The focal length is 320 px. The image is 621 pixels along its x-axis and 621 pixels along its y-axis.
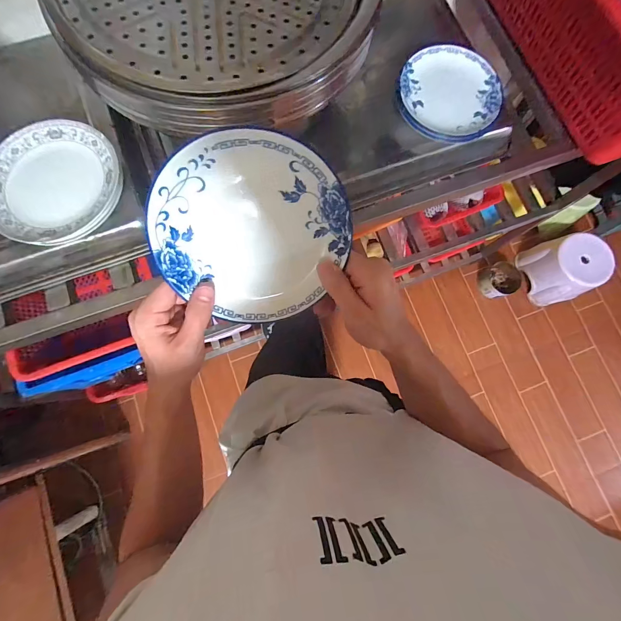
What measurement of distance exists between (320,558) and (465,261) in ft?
4.75

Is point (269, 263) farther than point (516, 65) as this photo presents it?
No

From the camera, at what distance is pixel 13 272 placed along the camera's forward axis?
0.45 metres

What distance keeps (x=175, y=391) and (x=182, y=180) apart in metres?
0.19

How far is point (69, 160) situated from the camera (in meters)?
0.43

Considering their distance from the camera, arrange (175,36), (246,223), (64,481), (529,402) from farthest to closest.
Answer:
(529,402) > (64,481) > (175,36) > (246,223)

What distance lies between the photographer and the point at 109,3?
32.2 centimetres

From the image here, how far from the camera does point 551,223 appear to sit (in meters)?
1.56

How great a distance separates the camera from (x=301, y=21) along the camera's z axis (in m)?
0.34

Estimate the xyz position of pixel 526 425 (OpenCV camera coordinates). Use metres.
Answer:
(0.942, 0.502, 1.377)

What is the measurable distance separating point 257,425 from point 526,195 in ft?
3.57

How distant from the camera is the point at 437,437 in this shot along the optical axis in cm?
33.8

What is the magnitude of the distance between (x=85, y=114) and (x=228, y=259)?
396 mm

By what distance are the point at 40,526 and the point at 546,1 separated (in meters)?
1.54

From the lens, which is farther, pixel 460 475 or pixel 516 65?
pixel 516 65

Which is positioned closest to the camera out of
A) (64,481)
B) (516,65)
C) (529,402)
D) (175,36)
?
(175,36)

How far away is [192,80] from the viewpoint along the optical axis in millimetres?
315

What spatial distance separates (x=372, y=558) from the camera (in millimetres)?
206

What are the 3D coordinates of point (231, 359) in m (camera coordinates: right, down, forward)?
(-0.349, 0.218, 1.391)

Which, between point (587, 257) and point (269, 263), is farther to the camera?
point (587, 257)

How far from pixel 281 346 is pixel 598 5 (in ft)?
2.49

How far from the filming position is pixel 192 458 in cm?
37.9

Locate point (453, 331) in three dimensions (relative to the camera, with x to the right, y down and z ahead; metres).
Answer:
(0.664, 0.096, 1.462)
